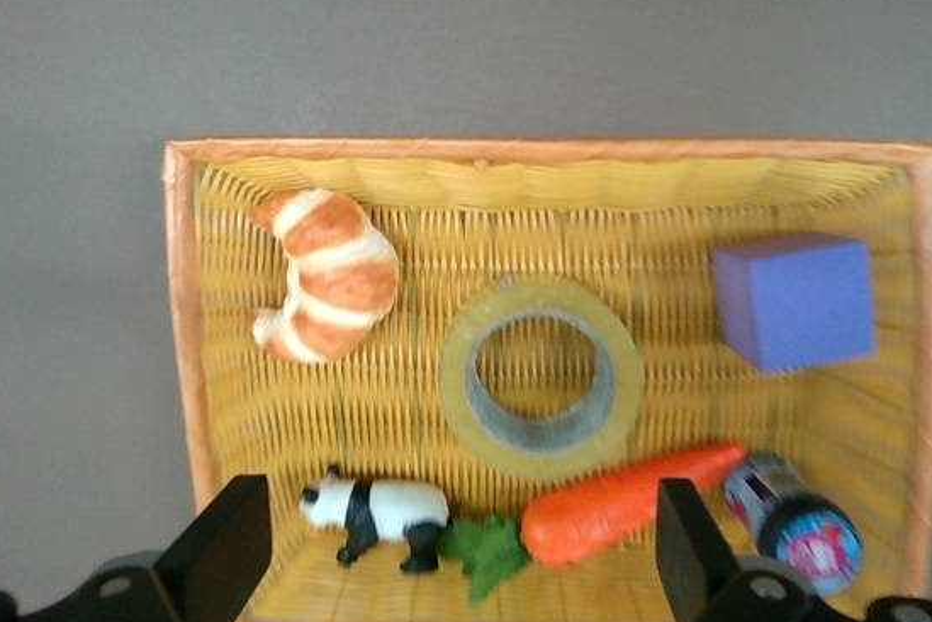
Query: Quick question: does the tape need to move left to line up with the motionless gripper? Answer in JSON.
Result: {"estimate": true}
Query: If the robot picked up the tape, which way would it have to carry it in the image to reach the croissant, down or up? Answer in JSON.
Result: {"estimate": "up"}
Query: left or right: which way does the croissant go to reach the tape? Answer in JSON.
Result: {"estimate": "right"}
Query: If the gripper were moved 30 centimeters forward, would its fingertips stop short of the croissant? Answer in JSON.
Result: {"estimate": false}
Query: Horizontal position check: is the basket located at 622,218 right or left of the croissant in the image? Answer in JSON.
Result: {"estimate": "right"}
